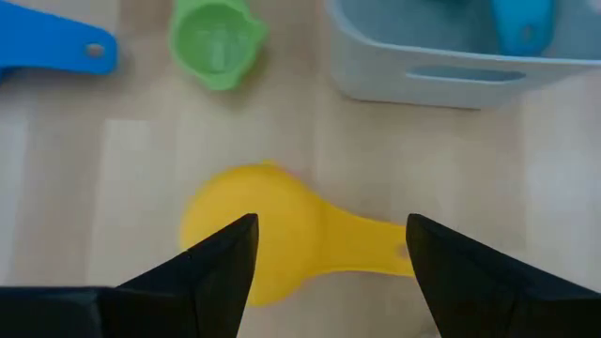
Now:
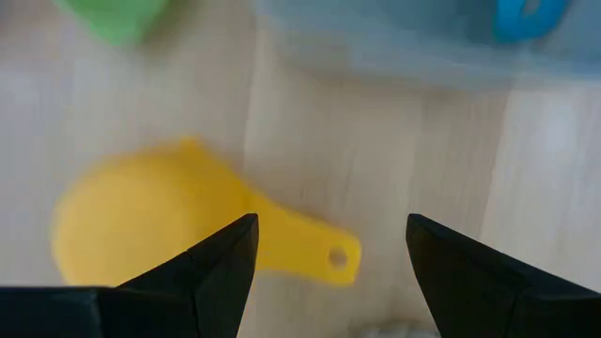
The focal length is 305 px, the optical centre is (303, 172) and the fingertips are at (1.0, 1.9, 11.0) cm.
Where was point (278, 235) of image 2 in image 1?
[348, 235]
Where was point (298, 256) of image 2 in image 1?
[368, 252]
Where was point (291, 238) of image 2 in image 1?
[360, 236]
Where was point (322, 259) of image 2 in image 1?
[391, 254]
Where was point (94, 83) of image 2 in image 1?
[194, 126]
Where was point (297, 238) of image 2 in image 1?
[365, 237]
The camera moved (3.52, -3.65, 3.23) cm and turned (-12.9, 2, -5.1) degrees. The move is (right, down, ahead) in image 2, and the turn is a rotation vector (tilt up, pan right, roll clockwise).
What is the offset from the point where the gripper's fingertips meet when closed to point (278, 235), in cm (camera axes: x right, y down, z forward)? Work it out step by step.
Same point in image 1: (348, 235)
Lens distortion: small
With the camera's turn undone = (348, 235) rotated by (12.9, -2, 5.1) degrees = (334, 169)
Shift in y = 169 - 235 = -66 px
Pixels from centre = 169 - 172 = -3 px
Depth = (focal length * move down - pixels from centre * move ahead) / shift = (305 * (-3.65) - (-3) * 3.23) / (-66) = (-1113.25 - (-9.69)) / (-66) = -1103.56 / (-66) = 16.7 cm
Right of the camera = (x - centre x) * depth / focal length = (278 - 303) * 16.7 / 305 = -1.4 cm
Down from the camera = (y - centre y) * depth / focal length = (235 - 172) * 16.7 / 305 = 3.4 cm
From the fingertips = (right, down, depth) - fingertips = (-1.4, 3.4, 16.7) - (1.0, 1.9, 11.0) = (-2.4, 1.5, 5.7) cm
Between the fingers? no
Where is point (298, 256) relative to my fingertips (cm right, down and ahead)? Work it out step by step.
Same point in image 1: (368, 252)
Lens distortion: small
With the camera's turn undone = (368, 252) rotated by (12.9, -2, 5.1) degrees = (351, 186)
Shift in y = 186 - 256 = -70 px
Pixels from centre = 186 - 172 = 14 px
Depth = (focal length * move down - pixels from centre * move ahead) / shift = (305 * (-3.65) - 14 * 3.23) / (-70) = (-1113.25 - 45.22) / (-70) = -1158.47 / (-70) = 16.5 cm
Right of the camera = (x - centre x) * depth / focal length = (298 - 303) * 16.5 / 305 = -0.3 cm
Down from the camera = (y - centre y) * depth / focal length = (256 - 172) * 16.5 / 305 = 4.5 cm
From the fingertips = (right, down, depth) - fingertips = (-0.3, 4.5, 16.5) - (1.0, 1.9, 11.0) = (-1.3, 2.6, 5.5) cm
Between the fingers? no
